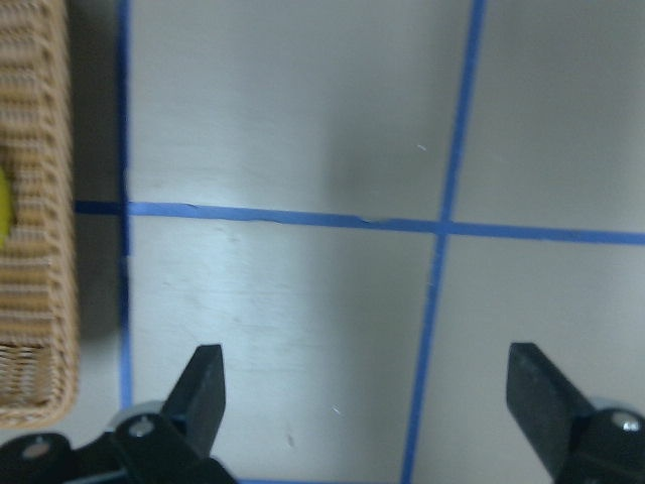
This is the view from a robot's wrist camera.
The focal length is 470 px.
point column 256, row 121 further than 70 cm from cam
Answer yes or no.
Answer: No
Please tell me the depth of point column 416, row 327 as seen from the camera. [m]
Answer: Approx. 0.379 m
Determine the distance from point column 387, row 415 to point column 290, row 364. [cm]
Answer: Approx. 9.4 cm
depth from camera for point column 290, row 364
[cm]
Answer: Approx. 38.5 cm
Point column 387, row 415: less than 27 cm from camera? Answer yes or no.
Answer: No
